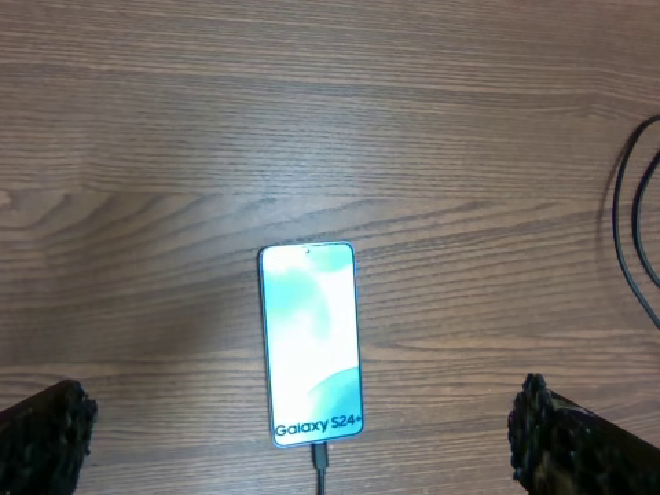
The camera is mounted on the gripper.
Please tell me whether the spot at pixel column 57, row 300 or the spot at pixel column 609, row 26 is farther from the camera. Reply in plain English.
Between the spot at pixel column 57, row 300 and the spot at pixel column 609, row 26, the one lying at greater depth is the spot at pixel column 609, row 26.

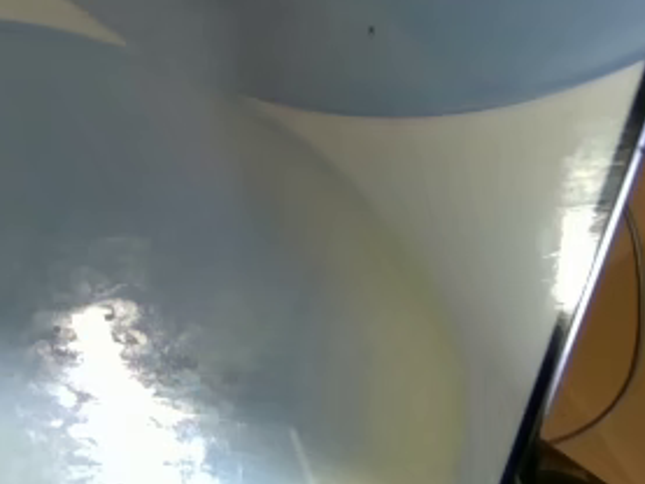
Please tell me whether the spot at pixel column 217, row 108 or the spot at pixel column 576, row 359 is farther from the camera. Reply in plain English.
Between the spot at pixel column 217, row 108 and the spot at pixel column 576, row 359, the one lying at greater depth is the spot at pixel column 576, row 359.

